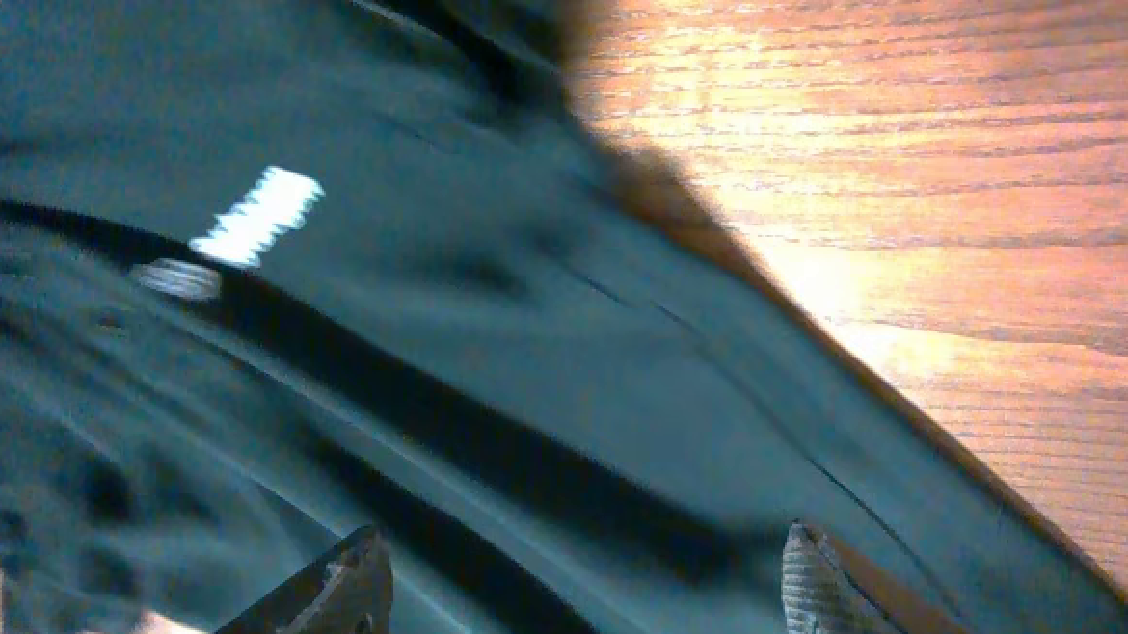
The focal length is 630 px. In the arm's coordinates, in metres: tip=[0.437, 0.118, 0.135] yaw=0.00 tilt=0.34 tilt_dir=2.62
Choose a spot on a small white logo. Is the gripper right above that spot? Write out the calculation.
Small white logo: at (272, 211)
Going straight down, the gripper lands at: (702, 343)
Gap right in the picture ≈ -0.186 m
Gap up in the picture ≈ 0.044 m
Picture right, in the arm's axes = (cos(yaw), sin(yaw)) = (cos(0.00), sin(0.00)) = (1.000, 0.000)
Picture up, in the arm's axes = (-sin(yaw), cos(yaw)) = (0.000, 1.000)
Move = gap right * picture right + gap up * picture up = -0.186 * (1.000, 0.000) + 0.044 * (0.000, 1.000) = (-0.186, 0.044) m
New position = tip + move = (0.437, 0.118) + (-0.186, 0.044) = (0.251, 0.162) m
Length of the move = sqrt((-0.186)^2 + 0.044^2) = 0.191 m
Lined up (within 0.02 m)? 0.191 >= 0.02, so no
